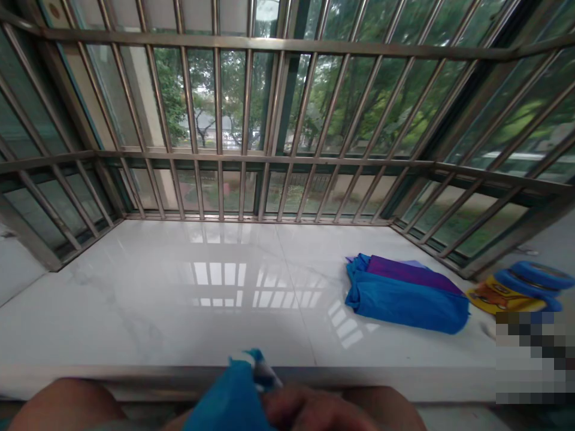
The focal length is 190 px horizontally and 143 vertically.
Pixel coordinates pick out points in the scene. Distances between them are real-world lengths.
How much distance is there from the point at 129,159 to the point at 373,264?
110.1 centimetres

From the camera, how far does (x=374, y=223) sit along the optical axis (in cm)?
115.4

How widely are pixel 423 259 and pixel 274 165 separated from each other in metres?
0.86

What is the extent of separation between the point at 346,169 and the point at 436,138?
42.0 cm

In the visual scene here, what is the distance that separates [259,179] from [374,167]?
500mm

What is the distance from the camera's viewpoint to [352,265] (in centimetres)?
72.3

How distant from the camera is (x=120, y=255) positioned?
0.85 meters

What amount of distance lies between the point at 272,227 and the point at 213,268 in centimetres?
61.2

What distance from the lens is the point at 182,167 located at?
73.7 centimetres

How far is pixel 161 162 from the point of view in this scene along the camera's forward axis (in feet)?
2.33

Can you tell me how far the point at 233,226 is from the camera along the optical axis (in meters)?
0.98

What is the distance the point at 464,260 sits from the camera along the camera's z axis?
0.90 metres

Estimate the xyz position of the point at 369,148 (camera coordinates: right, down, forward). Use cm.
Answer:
(31.0, -35.1, 81.6)

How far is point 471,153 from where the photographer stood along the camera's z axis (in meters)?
0.84

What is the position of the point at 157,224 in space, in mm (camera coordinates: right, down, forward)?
(-682, 68, 855)

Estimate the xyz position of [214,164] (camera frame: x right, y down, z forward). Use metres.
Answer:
(-0.348, -0.319, 0.813)

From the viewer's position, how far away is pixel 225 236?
1.03 m
